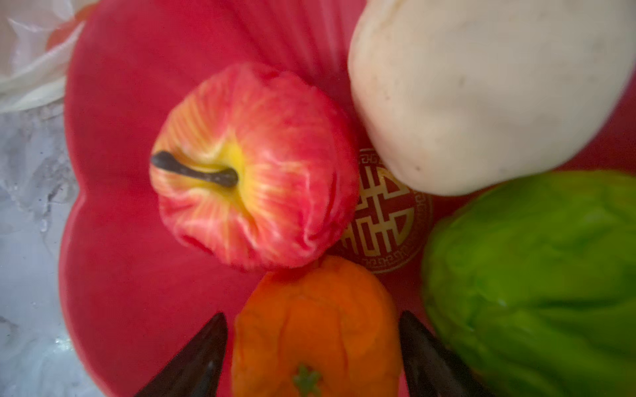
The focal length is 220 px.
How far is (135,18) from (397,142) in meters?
0.106

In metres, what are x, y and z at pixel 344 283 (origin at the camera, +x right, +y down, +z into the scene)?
(0.012, 0.029, 0.082)

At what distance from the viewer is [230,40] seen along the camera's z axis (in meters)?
0.099

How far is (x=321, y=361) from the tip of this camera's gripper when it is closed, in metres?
0.026

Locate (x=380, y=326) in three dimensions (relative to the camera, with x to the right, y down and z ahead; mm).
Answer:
(23, 41, 76)

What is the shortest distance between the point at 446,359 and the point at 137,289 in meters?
0.126

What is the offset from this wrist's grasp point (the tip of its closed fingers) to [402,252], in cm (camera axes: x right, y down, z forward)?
(4.4, -2.5, 1.7)

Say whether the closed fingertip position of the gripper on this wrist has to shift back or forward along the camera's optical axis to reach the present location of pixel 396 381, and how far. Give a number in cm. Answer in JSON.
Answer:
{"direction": "back", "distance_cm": 2.1}

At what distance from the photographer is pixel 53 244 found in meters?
0.160

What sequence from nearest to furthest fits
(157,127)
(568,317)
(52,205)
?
(568,317), (157,127), (52,205)

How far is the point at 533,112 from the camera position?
0.048 m

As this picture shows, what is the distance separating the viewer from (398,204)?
112 millimetres

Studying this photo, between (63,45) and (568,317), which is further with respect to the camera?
(63,45)

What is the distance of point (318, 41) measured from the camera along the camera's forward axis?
0.108 metres

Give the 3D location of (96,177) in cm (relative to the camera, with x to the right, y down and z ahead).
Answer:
(-8.7, -0.7, 8.9)

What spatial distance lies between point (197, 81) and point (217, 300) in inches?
3.99

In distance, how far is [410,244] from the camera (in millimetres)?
111

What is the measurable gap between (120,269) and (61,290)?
0.064 ft

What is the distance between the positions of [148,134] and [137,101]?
1.3 cm

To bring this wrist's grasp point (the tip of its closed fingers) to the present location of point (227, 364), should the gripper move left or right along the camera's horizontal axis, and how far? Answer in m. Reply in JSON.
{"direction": "left", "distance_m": 0.037}

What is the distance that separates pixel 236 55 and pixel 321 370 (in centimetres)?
12.2

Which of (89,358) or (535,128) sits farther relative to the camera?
(89,358)

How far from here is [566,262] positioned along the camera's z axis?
0.050 metres

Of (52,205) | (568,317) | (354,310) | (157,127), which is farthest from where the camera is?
(52,205)

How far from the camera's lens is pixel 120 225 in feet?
0.314

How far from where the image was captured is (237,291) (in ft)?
0.396
